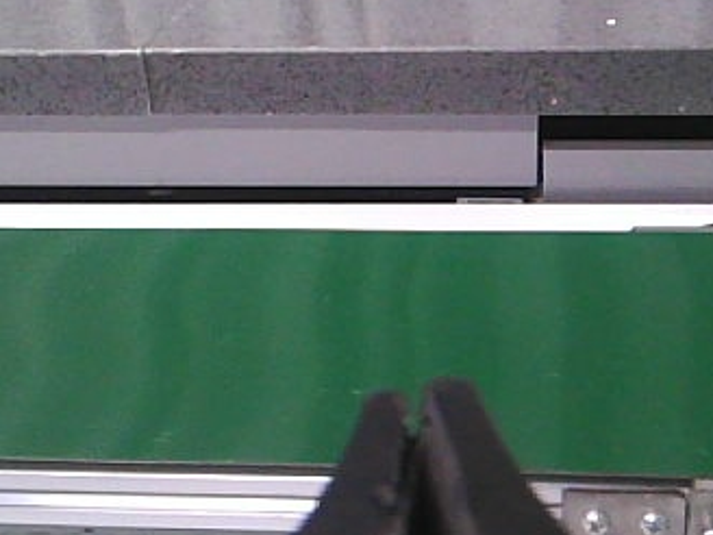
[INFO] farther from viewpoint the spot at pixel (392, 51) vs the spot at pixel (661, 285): The spot at pixel (392, 51)
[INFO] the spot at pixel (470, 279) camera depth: 40.0 cm
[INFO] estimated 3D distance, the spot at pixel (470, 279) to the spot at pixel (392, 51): 21.4 cm
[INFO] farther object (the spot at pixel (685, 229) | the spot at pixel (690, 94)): The spot at pixel (690, 94)
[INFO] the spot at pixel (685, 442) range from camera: 31.0 cm
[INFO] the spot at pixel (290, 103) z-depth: 59.5 cm
